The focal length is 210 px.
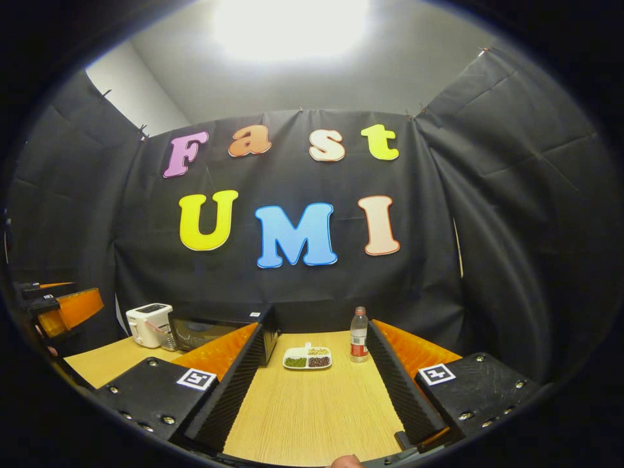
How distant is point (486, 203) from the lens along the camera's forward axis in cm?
67.0

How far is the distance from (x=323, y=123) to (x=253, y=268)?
96.1 centimetres

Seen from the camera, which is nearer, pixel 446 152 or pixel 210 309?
pixel 210 309

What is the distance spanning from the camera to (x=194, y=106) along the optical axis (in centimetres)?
200.8

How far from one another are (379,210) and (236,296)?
0.772m

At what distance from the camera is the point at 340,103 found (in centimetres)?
214.6

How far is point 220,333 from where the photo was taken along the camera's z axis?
51.0 cm

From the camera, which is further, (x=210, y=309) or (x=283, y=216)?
(x=283, y=216)

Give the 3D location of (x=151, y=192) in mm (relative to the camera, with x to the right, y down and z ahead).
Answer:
(-928, -282, 919)

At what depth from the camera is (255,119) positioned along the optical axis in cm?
105.3

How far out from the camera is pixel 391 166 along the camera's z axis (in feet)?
3.191

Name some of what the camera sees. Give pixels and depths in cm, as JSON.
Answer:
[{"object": "oven", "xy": [218, 331], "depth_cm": 51.1}, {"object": "plastic bottle", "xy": [359, 344], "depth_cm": 53.5}, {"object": "toaster", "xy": [150, 324], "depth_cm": 51.0}]

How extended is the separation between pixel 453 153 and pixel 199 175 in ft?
4.336

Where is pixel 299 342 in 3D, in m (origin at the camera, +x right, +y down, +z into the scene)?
(-0.050, 0.485, 0.723)

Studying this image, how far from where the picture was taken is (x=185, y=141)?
3.303ft

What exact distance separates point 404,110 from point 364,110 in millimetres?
357

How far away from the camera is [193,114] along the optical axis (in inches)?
85.17

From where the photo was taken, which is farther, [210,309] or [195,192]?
[195,192]
